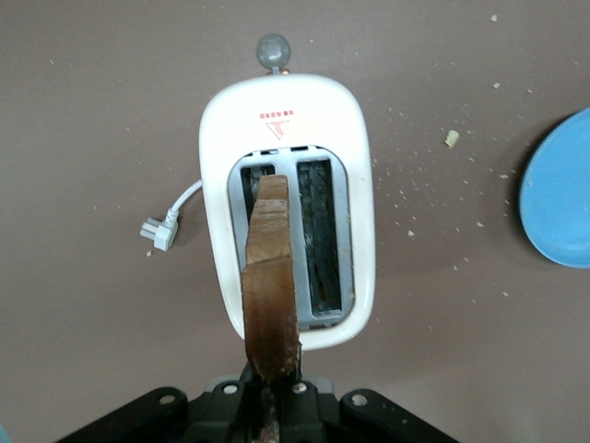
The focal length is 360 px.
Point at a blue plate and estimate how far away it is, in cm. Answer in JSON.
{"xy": [556, 182], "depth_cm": 43.3}
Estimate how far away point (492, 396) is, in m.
0.52
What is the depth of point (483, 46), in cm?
39.2
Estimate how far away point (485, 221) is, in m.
0.45
